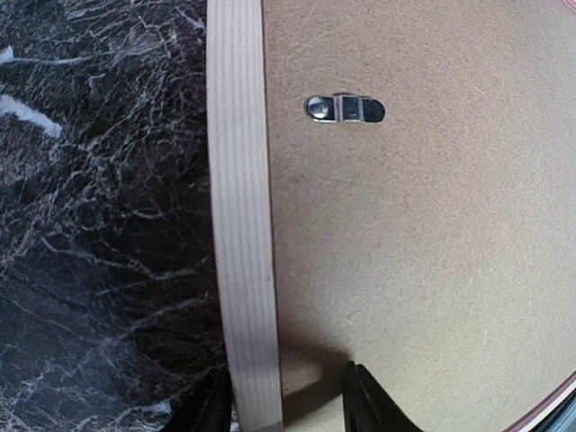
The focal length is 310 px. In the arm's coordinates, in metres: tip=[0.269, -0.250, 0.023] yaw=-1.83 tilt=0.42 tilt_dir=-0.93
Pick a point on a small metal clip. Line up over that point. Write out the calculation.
Small metal clip: at (348, 108)
Going straight down, the gripper lands at: (285, 377)
Error right in the image ≈ 0.020 m
Error up in the image ≈ 0.087 m
Image right, in the arm's axes = (cos(yaw), sin(yaw)) = (cos(-1.83), sin(-1.83)) = (-0.256, -0.967)
Image up, in the arm's axes = (-sin(yaw), cos(yaw)) = (0.967, -0.256)
Move = error right × image right + error up × image up = 0.020 × (-0.256, -0.967) + 0.087 × (0.967, -0.256) = (0.079, -0.042) m
Goal = tip + move = (0.269, -0.250) + (0.079, -0.042) = (0.348, -0.292) m
Distance to move = √(0.079² + (-0.042)²) = 0.089 m
Lined up before moving (within 0.02 m)? 0.089 ≥ 0.02, so no
